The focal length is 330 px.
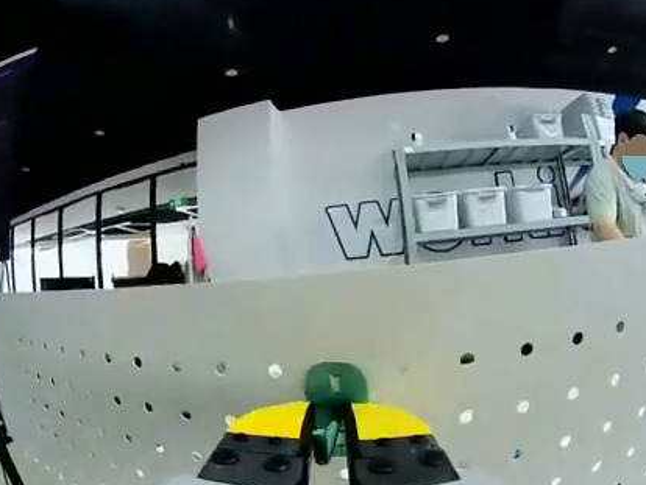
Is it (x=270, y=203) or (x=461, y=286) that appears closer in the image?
(x=461, y=286)

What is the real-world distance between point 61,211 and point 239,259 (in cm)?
347.0

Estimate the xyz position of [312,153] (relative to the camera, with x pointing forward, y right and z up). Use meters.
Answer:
(2.719, -0.085, 0.750)

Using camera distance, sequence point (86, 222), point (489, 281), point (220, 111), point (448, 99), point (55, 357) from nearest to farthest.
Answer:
1. point (489, 281)
2. point (55, 357)
3. point (448, 99)
4. point (220, 111)
5. point (86, 222)

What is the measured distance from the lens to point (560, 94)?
2.243 metres

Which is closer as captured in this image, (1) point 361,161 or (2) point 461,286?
(2) point 461,286

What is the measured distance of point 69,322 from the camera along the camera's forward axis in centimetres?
15.3

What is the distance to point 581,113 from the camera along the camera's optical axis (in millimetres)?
1844

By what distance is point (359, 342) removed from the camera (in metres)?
0.120

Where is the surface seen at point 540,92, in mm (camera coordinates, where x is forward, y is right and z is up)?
(2291, 1968, 1366)

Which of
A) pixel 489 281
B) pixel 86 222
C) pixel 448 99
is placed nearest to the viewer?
pixel 489 281

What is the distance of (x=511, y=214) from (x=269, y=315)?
7.245 ft

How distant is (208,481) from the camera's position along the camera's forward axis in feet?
0.179

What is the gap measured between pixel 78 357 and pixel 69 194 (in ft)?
16.134

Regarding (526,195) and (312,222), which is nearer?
(526,195)

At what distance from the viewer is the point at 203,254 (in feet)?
8.762

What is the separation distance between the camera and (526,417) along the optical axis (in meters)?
0.105

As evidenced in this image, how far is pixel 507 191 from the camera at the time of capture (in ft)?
6.302

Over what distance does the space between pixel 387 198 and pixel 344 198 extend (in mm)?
349

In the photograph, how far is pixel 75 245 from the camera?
3.757m

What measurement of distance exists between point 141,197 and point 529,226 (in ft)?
13.052

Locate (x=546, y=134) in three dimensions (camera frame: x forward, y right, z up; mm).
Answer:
(1955, 1665, 809)

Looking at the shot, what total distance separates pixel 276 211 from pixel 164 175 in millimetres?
1806
